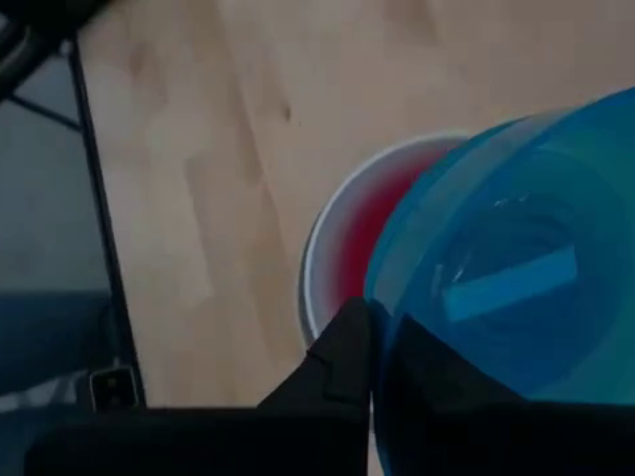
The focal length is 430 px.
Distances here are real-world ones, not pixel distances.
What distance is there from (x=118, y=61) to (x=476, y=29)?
0.383 m

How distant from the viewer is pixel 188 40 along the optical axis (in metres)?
0.428

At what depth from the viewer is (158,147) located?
0.442m

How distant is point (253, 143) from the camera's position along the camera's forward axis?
0.383m

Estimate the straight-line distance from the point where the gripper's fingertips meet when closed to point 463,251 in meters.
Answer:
0.038

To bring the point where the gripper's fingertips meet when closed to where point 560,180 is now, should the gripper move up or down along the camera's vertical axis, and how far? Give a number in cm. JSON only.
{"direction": "up", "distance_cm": 3.5}

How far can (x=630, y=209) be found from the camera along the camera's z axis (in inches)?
4.79

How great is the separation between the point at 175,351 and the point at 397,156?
0.299 m

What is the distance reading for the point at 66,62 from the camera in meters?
0.530

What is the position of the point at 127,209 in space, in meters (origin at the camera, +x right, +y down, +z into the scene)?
(-0.202, -0.030, 0.460)

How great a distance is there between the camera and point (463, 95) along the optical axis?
0.297 metres

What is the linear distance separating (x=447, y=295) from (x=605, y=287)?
0.157 feet

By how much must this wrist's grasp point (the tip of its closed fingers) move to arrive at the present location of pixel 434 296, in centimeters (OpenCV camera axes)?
(2.4, -0.1, 2.0)

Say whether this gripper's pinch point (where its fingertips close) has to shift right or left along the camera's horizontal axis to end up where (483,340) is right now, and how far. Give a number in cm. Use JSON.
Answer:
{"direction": "right", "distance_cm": 4.0}

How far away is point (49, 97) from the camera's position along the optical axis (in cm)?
54.5

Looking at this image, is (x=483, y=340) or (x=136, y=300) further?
(x=136, y=300)

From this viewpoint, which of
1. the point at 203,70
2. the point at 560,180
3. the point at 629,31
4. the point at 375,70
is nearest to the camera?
the point at 560,180

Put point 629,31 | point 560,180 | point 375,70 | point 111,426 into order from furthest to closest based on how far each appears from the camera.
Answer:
point 375,70
point 629,31
point 560,180
point 111,426

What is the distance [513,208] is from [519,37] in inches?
8.45

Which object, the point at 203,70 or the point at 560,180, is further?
the point at 203,70

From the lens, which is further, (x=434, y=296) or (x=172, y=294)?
(x=172, y=294)

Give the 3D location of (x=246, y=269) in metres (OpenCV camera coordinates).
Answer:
(-0.062, 0.027, 0.381)

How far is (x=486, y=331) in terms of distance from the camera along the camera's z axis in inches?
5.21

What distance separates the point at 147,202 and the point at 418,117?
287 millimetres

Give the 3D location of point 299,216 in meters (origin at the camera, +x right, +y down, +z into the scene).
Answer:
(-0.015, -0.018, 0.356)

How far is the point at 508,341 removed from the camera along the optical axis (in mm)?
133
